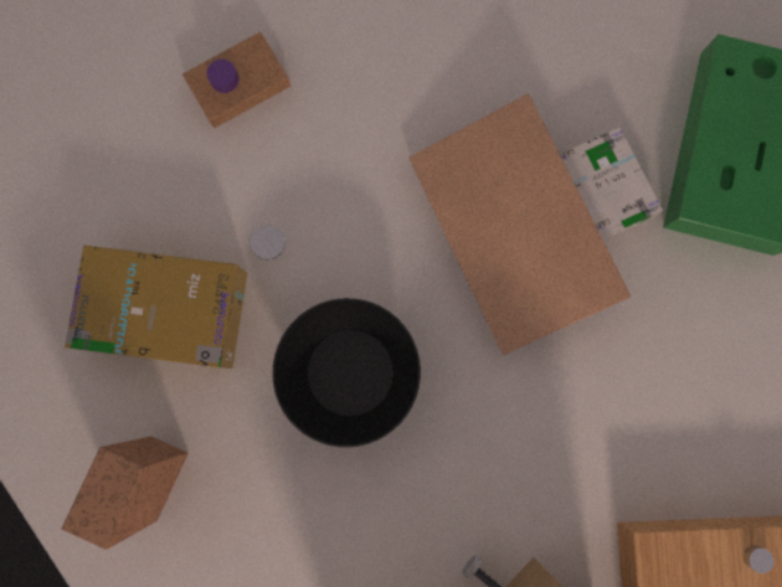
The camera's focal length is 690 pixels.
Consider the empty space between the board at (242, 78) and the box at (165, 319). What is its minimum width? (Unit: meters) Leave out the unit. 0.099
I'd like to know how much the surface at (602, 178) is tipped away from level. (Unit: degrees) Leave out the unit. 0
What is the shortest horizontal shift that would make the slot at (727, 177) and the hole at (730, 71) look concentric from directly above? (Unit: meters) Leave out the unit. 0.073
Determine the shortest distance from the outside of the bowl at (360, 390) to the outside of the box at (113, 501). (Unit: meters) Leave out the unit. 0.074
